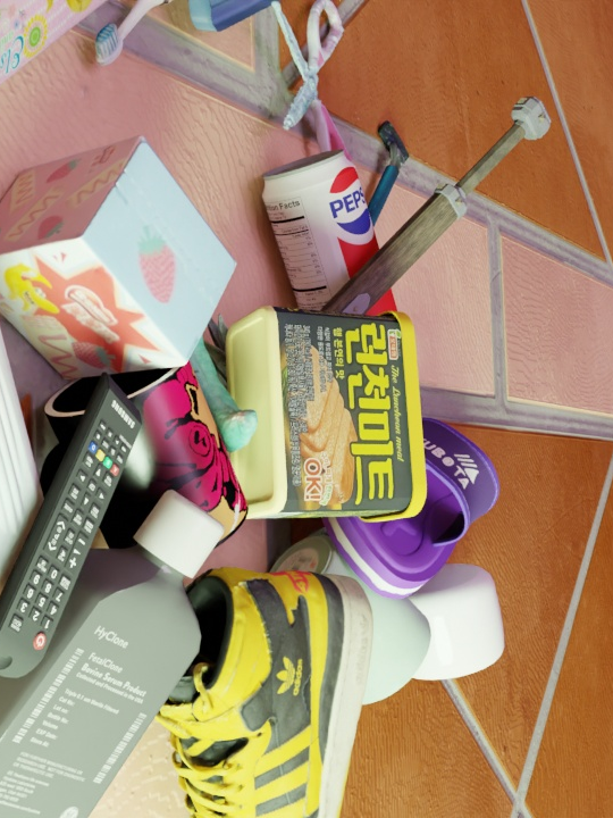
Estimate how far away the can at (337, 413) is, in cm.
64.8
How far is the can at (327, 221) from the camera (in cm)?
76.2
